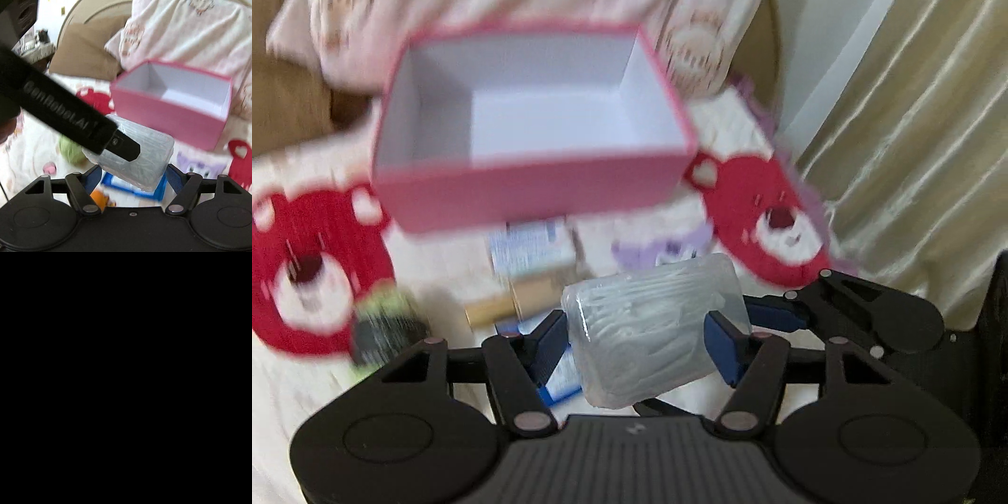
Input: What's the length of the vector from the blue wipes pack at (160, 191) to the green yarn ball at (70, 151) in cm? Just the number.
Output: 19.1
Input: is the point at (28, 174) further away than 70 cm from cam
(Y/N)
Output: N
Input: Could you figure out which of the pink box at (173, 114) and the purple plush at (198, 166) is farther away?
Output: pink box
